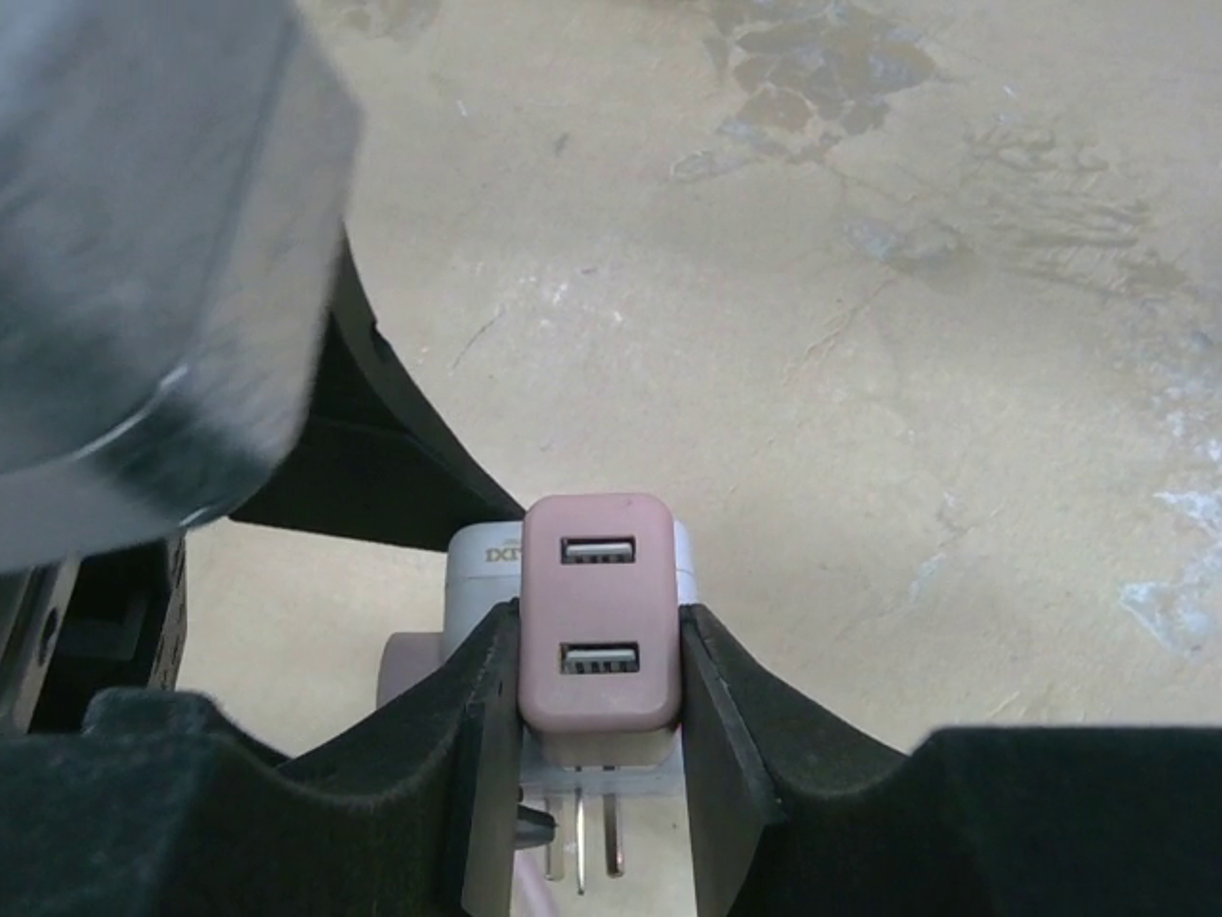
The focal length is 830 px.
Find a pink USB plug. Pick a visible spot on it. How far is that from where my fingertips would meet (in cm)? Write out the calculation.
Where the fingertips would meet: pixel (604, 617), depth ≈ 14.8 cm
Pink USB plug: pixel (602, 688), depth ≈ 12.7 cm
Forward = object depth − fingertip depth = 12.7 − 14.8 = -2.1 cm
Right of the fingertips ≈ 0.0 cm
Down from the fingertips ≈ 0.7 cm
Straight-line distance = √(forward² + right² + down²) = √((-2.1)² + 0.0² + 0.7²) = 2.2 cm
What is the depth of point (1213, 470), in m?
0.288
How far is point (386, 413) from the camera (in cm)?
15.8
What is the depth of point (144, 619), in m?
0.127
